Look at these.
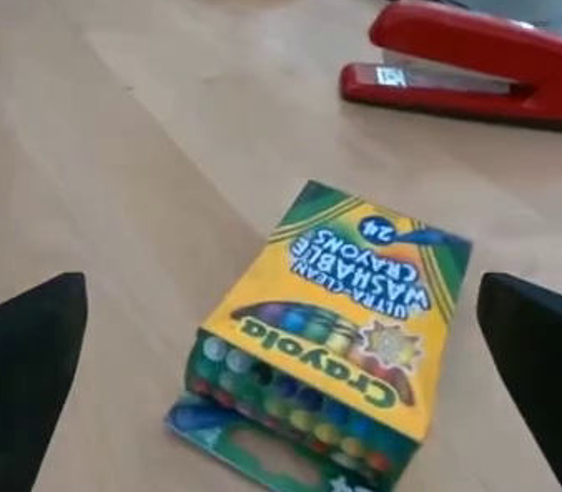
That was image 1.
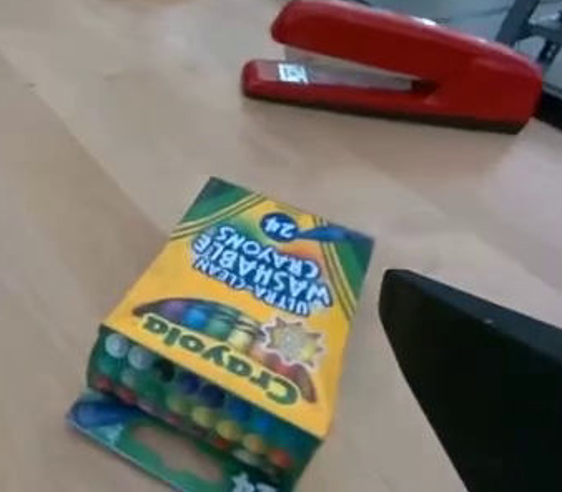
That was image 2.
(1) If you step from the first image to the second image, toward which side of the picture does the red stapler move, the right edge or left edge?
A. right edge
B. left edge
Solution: B
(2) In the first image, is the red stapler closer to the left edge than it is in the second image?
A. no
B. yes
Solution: A
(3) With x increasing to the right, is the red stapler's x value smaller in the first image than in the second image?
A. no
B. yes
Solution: A
